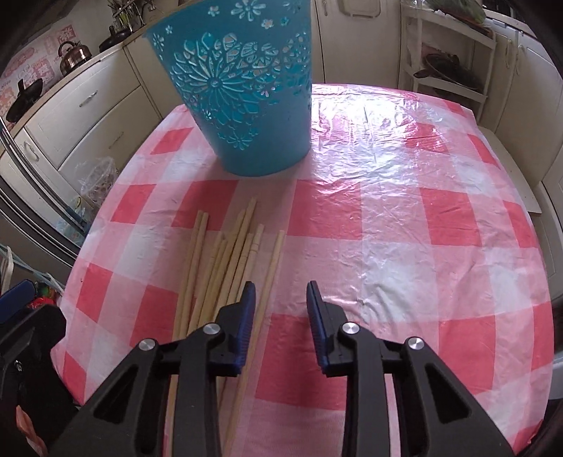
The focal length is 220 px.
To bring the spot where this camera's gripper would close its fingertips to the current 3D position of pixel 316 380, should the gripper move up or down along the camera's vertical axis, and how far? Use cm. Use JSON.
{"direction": "down", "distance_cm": 4.8}

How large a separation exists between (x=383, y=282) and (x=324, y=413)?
0.296 ft

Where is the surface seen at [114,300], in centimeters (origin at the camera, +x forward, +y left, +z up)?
(14.9, 15.4, -6.0)

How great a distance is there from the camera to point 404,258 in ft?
0.434

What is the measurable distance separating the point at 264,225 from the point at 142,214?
140mm

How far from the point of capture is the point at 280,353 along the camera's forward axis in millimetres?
116

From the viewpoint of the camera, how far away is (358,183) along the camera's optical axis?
6.74 inches

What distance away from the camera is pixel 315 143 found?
207 mm

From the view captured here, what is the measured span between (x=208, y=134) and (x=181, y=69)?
6.7 centimetres

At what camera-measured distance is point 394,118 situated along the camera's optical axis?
8.35 inches

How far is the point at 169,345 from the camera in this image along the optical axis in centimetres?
7.2

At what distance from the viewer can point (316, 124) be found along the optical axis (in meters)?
0.224

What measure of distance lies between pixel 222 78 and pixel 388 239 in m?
0.156

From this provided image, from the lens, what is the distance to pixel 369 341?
0.227ft

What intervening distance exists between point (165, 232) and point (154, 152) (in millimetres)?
160

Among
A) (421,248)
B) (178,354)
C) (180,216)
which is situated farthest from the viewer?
(180,216)

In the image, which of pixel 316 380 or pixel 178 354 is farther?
pixel 316 380

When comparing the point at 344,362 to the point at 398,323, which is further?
the point at 398,323

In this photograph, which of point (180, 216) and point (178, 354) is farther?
point (180, 216)

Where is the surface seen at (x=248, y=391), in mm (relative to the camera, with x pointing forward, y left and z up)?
(104, 20, -94)

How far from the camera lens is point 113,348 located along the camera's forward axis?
12.4cm

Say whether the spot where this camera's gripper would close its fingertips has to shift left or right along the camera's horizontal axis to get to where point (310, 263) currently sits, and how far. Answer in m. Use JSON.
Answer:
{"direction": "right", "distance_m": 0.019}

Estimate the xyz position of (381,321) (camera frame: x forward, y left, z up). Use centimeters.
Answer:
(11.4, -6.1, -5.2)

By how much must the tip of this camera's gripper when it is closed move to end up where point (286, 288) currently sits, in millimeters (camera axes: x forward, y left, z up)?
(8, -2, 2)

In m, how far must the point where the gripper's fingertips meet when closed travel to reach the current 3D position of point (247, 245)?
0.049

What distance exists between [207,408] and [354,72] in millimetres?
1154

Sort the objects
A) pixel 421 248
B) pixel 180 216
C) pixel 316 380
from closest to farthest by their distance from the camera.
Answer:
pixel 316 380 < pixel 421 248 < pixel 180 216
